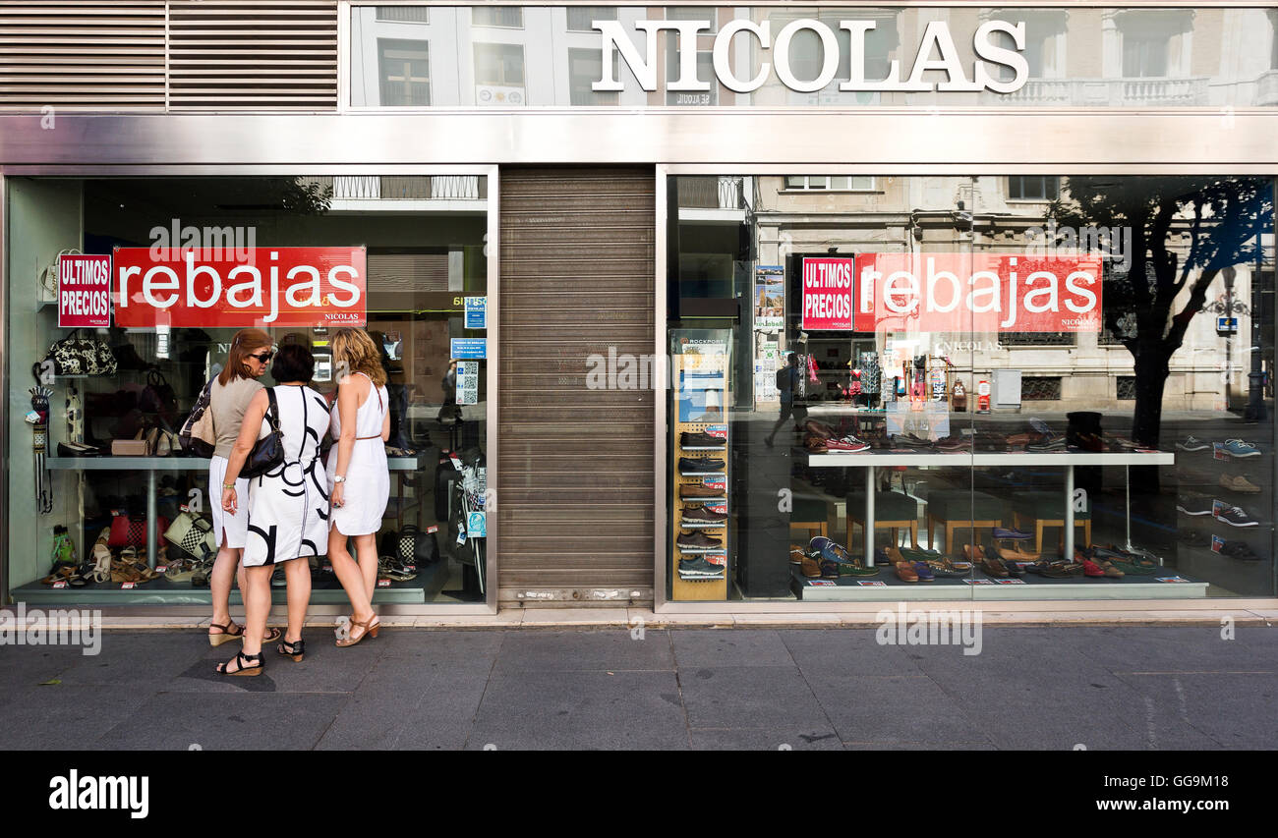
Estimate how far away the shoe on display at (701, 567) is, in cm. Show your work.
Endpoints: (677, 567), (725, 567)
Physical size ≈ 36.2 cm
Size in the image = 725 - 677 = 48 px
Focal length ≈ 770 px
Depth = focal length × physical size / size in the image = 770 × 36.2 / 48 = 580.7 cm
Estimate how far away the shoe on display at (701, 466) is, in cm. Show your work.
Endpoints: (677, 465), (725, 465)
Physical size ≈ 35.8 cm
Size in the image = 725 - 677 = 48 px
Depth = focal length × physical size / size in the image = 770 × 35.8 / 48 = 574.3 cm
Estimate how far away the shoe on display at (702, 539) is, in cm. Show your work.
Endpoints: (676, 541), (722, 541)
Physical size ≈ 34.7 cm
Size in the image = 722 - 676 = 46 px
Depth = focal length × physical size / size in the image = 770 × 34.7 / 46 = 580.8 cm
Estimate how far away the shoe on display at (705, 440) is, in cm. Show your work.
Endpoints: (679, 440), (726, 440)
Physical size ≈ 35.6 cm
Size in the image = 726 - 679 = 47 px
Depth = focal length × physical size / size in the image = 770 × 35.6 / 47 = 583.2 cm
